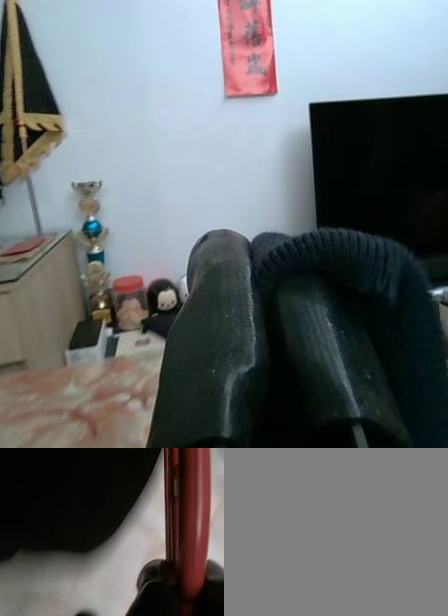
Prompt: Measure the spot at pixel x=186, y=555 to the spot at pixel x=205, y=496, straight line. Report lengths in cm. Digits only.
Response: 1.6

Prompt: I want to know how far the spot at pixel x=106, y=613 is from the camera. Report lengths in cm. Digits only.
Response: 63.8

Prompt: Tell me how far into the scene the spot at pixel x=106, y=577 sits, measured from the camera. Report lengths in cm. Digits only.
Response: 65.2

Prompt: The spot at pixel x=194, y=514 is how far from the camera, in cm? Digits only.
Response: 6.3

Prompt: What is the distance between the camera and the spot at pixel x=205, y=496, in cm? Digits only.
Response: 6.4

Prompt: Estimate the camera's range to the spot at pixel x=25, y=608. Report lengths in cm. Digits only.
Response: 65.0

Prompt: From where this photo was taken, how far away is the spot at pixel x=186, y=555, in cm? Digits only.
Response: 6.4

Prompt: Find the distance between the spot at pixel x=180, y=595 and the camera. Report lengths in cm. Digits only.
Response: 6.6

